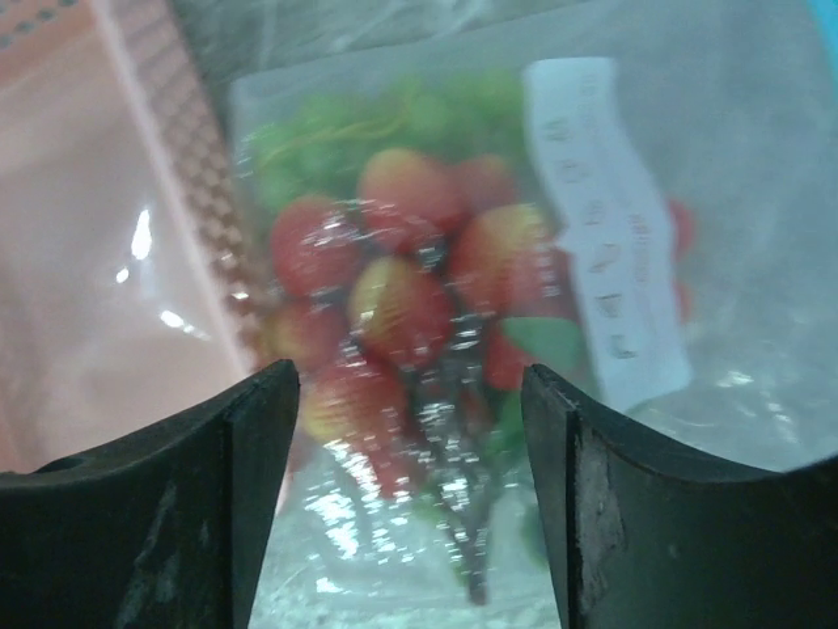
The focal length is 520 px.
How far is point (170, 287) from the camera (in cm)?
28.2
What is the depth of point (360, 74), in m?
0.198
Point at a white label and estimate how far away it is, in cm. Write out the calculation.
Location: (618, 239)
Edges: (564, 59), (661, 393)
Apparent size = sqrt((661 - 564)^2 + (393 - 59)^2) = 348 px
Physical size: about 12.0 cm
Depth = focal length * physical size / apparent size = 520 * 12.0 / 348 = 17.9 cm
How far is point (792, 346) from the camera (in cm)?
22.4
